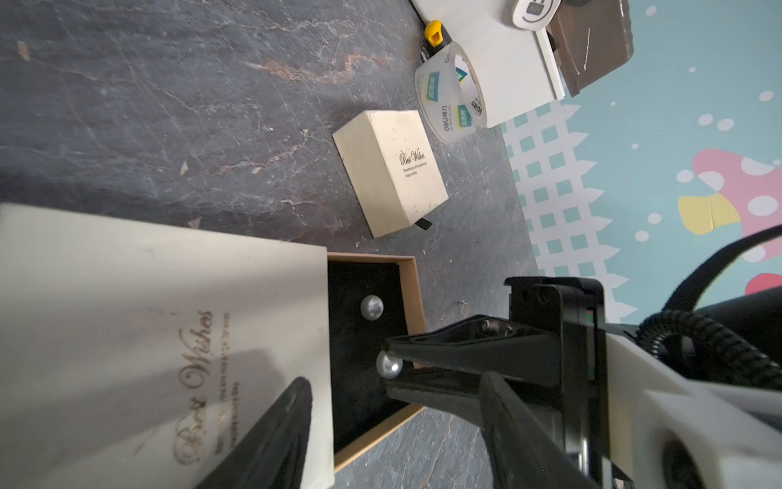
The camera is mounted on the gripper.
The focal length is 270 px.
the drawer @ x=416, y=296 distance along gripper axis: 8.8 cm
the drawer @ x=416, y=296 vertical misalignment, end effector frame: Down 3.1 cm
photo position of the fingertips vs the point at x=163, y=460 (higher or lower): Higher
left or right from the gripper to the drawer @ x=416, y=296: Right
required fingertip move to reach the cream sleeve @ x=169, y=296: Left 6.8 cm / up 3.6 cm / forward 0.4 cm
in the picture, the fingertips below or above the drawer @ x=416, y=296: Below
